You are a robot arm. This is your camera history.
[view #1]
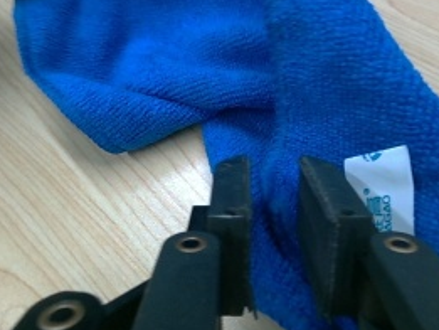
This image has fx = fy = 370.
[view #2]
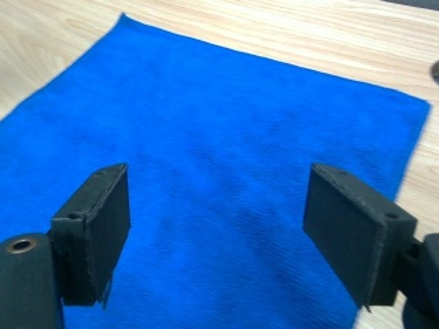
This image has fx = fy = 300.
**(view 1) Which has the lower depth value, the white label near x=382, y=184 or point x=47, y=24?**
The white label near x=382, y=184

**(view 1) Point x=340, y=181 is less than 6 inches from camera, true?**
Yep

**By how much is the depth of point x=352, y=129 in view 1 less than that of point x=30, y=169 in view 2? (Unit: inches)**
4.3 inches

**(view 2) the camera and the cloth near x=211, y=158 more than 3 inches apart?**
Yep

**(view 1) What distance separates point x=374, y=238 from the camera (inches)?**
2.7 inches

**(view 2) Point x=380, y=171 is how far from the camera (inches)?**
7.6 inches

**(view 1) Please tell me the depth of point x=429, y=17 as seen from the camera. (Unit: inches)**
7.1 inches

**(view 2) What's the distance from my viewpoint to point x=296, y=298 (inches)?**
6.0 inches

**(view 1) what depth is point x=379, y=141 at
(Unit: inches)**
3.7 inches

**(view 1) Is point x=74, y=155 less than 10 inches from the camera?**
Yep

